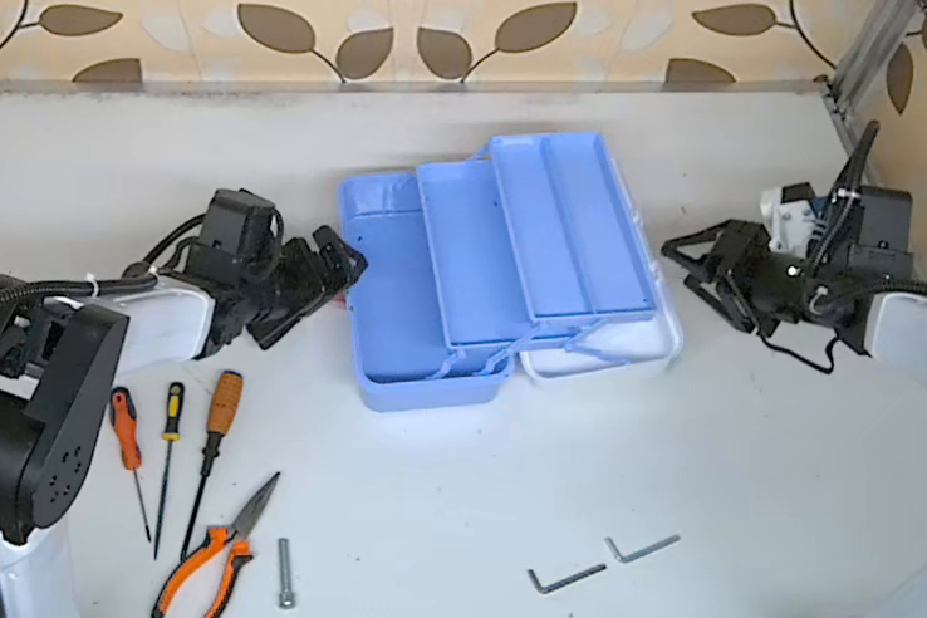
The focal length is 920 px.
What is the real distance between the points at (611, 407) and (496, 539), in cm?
18.8
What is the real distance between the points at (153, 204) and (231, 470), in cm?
29.6
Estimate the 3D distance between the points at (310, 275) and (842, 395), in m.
0.564
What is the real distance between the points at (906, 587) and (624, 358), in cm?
34.0
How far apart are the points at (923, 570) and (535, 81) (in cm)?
78.2
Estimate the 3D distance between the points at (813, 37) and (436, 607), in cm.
86.6
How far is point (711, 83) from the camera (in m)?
1.260
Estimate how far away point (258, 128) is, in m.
1.212
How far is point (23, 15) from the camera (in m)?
1.181
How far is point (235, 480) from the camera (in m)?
0.898
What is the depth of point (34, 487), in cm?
49.9
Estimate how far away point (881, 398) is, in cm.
95.4
